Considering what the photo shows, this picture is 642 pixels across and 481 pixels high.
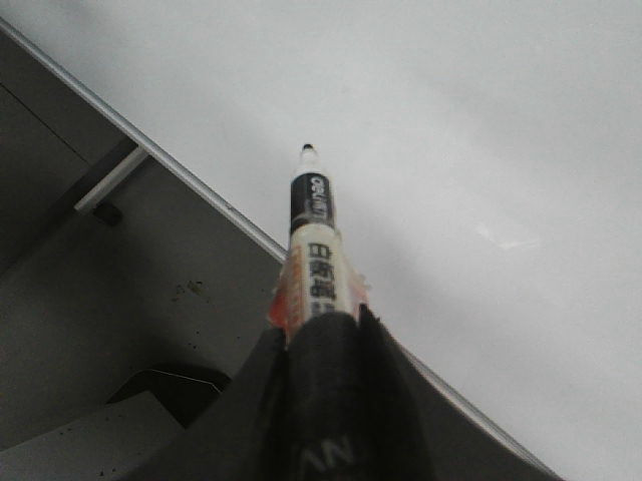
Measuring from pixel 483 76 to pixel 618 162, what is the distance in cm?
8.1

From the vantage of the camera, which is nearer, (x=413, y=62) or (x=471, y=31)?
(x=471, y=31)

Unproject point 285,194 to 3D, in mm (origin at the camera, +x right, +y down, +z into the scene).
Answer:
(-28, -29, 418)

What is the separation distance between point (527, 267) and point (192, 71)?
308mm

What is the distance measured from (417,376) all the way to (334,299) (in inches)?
1.13

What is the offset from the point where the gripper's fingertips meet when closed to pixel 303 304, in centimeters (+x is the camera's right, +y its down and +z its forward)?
(-0.6, -1.5, -0.8)

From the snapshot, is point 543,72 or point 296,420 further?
point 543,72

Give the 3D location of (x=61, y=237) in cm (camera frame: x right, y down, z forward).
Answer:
(-65.2, 2.3, 126.7)

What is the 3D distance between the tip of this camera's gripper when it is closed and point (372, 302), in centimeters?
29.6

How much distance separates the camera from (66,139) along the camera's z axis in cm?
117.1

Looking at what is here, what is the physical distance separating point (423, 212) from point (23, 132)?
1105 mm

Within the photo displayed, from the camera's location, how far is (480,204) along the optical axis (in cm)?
30.5

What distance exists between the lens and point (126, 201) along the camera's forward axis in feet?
4.244

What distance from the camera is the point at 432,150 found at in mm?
310

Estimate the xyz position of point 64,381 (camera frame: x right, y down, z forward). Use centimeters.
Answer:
(-57.3, 34.5, 112.9)

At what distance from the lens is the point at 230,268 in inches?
47.19

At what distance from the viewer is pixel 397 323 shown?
0.400m

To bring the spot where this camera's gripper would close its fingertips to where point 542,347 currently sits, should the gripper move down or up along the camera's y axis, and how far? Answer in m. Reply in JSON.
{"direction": "down", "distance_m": 0.044}

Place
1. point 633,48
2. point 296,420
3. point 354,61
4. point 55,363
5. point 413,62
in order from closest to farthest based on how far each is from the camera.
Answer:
point 296,420, point 633,48, point 413,62, point 354,61, point 55,363

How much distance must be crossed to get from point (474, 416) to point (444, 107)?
23.9cm

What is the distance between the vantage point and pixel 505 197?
0.293 meters

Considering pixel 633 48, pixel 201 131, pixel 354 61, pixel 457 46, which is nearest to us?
pixel 633 48

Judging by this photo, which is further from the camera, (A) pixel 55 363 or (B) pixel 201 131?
(A) pixel 55 363

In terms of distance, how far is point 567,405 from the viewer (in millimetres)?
329

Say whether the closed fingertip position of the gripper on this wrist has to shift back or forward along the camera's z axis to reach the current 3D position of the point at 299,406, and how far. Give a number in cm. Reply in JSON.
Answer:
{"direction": "back", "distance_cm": 3.7}

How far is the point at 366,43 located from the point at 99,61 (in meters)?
0.324

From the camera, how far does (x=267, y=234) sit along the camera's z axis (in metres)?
0.461
